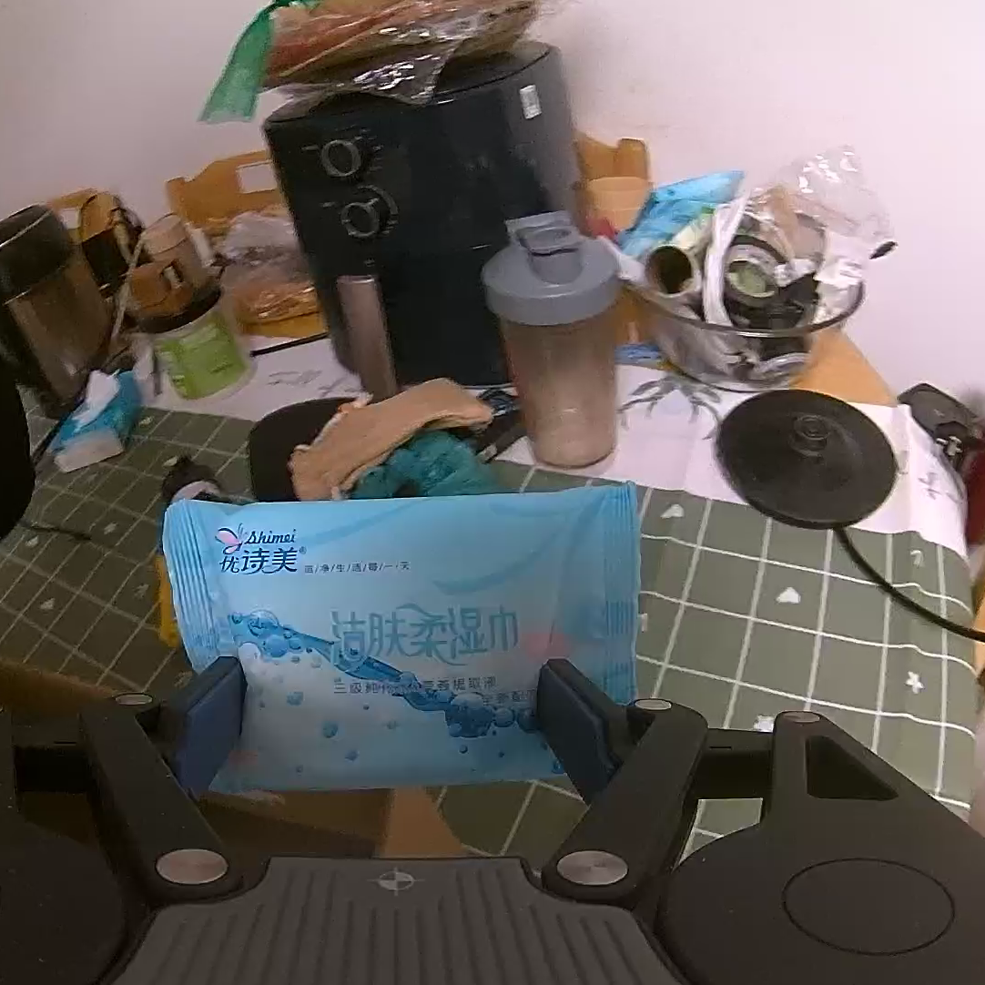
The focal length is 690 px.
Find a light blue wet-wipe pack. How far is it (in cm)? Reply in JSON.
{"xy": [405, 606], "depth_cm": 14.8}
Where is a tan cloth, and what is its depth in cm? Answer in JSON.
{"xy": [383, 432], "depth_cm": 38.7}
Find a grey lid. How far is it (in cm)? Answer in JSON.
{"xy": [553, 286], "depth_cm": 38.5}
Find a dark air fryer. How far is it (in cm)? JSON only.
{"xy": [422, 242], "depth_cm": 49.9}
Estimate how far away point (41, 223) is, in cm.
67.0
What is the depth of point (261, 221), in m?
0.791
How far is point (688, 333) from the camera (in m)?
0.482
